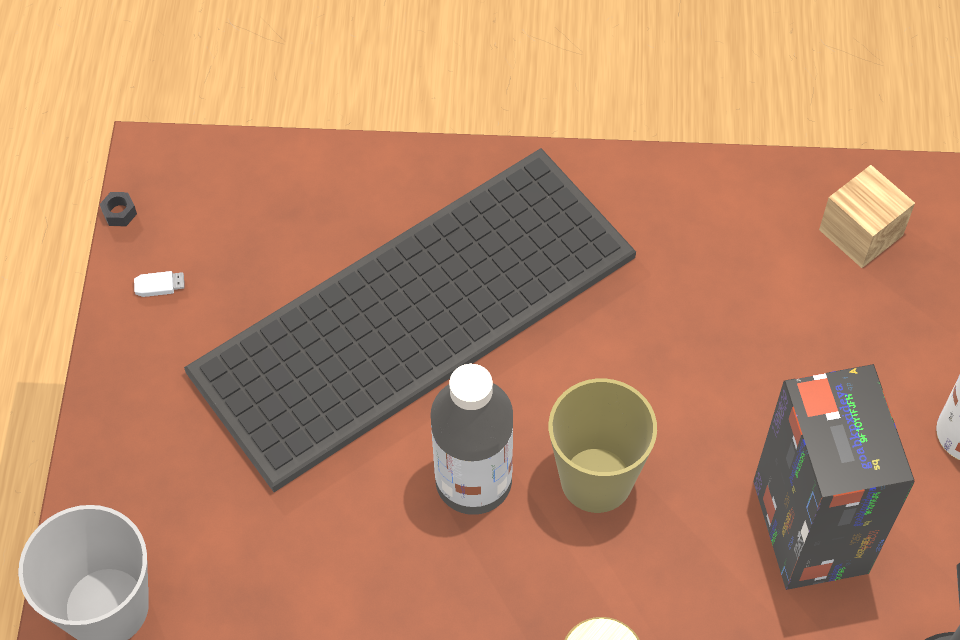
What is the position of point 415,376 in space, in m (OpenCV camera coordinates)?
(-0.051, 0.045, 1.401)

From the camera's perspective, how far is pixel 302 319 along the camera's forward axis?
142.7cm

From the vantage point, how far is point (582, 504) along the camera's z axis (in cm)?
134.8

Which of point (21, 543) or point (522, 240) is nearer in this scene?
point (522, 240)

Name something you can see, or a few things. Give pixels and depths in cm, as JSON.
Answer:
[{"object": "plug", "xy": [158, 283], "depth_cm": 145.6}, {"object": "cup", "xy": [87, 573], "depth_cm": 133.3}]

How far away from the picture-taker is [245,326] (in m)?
1.44

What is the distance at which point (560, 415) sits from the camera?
1.31 metres

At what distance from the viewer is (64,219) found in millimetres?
2221

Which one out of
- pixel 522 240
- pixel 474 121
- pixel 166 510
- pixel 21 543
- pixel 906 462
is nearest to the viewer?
pixel 906 462

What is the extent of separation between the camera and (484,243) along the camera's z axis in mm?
1461

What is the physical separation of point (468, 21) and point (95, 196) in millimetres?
547

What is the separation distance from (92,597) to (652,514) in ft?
1.41

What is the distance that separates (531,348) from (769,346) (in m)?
0.19

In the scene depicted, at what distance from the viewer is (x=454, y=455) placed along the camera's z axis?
50.16 inches

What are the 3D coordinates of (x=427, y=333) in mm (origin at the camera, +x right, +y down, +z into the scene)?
(-42, 11, 1420)

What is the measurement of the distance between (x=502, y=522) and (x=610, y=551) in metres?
0.09

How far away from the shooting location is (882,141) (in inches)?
89.32

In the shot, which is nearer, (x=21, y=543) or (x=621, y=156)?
(x=621, y=156)
